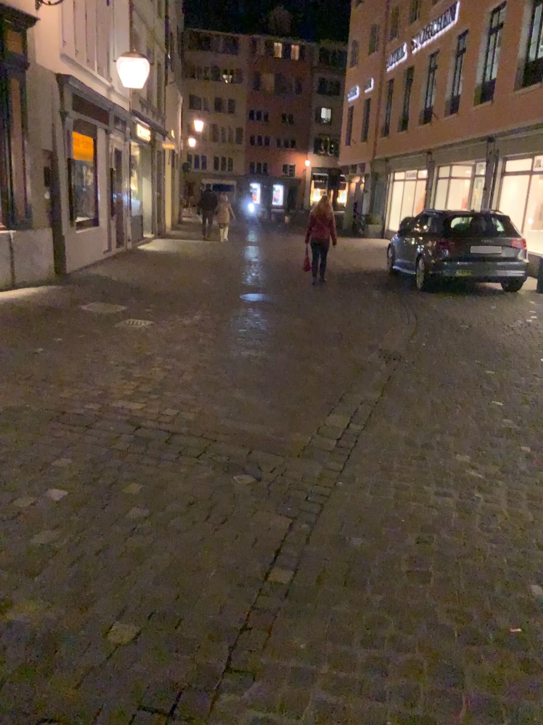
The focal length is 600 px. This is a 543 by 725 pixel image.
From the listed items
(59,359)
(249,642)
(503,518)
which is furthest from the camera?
(59,359)

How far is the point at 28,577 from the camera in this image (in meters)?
2.18

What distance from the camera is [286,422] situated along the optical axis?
12.9 feet

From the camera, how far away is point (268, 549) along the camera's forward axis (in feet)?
8.19

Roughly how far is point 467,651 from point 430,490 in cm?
117

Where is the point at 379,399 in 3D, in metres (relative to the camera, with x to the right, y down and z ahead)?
(0.81, 0.33, 4.47)

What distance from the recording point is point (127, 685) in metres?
1.75

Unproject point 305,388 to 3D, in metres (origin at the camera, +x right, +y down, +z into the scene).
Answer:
(0.27, 0.26, 4.63)

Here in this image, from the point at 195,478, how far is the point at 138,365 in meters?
2.03

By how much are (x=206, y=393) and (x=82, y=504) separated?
5.66 ft

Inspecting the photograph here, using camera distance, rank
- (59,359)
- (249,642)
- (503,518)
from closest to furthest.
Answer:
1. (249,642)
2. (503,518)
3. (59,359)

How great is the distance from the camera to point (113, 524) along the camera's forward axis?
2572 millimetres

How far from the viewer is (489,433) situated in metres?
3.88

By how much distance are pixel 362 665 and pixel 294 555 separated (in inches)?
25.2

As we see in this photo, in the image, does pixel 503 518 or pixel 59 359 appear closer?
pixel 503 518

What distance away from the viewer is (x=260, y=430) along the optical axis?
3754 mm

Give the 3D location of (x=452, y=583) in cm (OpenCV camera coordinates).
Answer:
(69, 86, 227)

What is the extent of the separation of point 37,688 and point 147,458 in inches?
61.4

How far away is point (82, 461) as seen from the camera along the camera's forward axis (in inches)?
123

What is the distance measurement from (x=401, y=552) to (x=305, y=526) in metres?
0.44

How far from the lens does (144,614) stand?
205 cm

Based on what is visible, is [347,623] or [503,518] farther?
[503,518]
